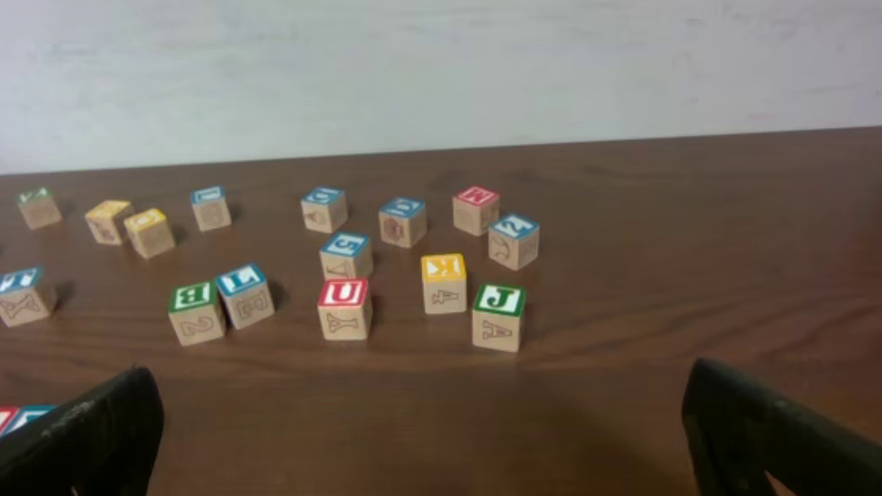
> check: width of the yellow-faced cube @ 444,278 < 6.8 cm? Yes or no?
Yes.
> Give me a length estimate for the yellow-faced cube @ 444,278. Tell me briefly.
The physical length of the yellow-faced cube @ 444,278 comes to roughly 4 cm.
